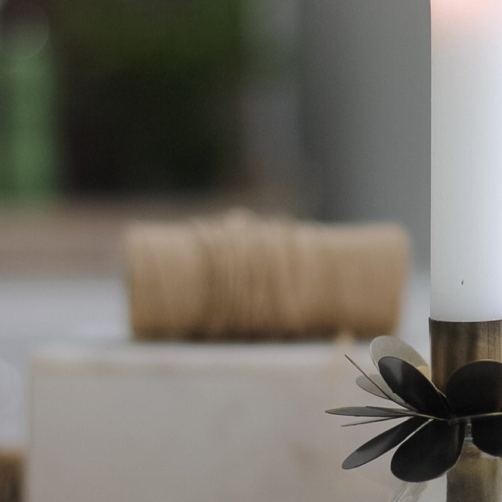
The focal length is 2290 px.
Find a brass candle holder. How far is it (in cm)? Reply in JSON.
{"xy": [469, 399], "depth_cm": 57.6}
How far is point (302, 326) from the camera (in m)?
0.827
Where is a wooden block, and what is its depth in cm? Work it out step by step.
Location: (196, 441)
Edge pixels: (30, 432), (384, 461)
Size in pixels = sqrt((384 - 30)**2 + (461 - 432)**2) = 355 px
Actual size ~ 12.0 cm
Distance from the camera = focal length * actual size / size in pixels = 2290 * 12.0 / 355 = 77.4 cm
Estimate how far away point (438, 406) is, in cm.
58.0
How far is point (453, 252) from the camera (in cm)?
58.5
